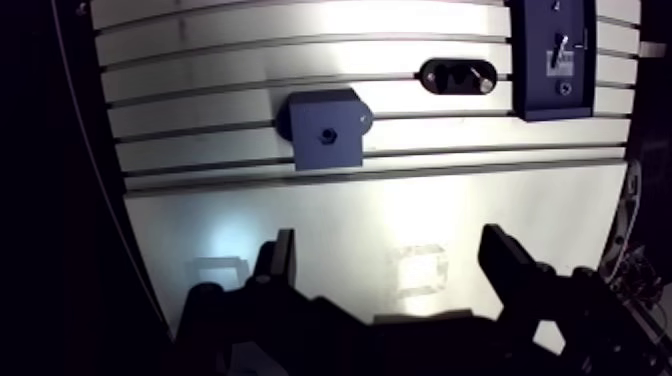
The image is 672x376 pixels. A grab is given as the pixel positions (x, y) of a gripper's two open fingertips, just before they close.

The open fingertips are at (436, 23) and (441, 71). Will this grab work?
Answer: No

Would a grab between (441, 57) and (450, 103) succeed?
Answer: Yes

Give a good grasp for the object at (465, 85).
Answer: [[465, 54], [470, 106]]

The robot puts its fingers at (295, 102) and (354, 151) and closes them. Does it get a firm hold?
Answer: No

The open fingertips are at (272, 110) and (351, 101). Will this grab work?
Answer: No

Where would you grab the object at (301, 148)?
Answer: [[285, 130], [364, 125]]

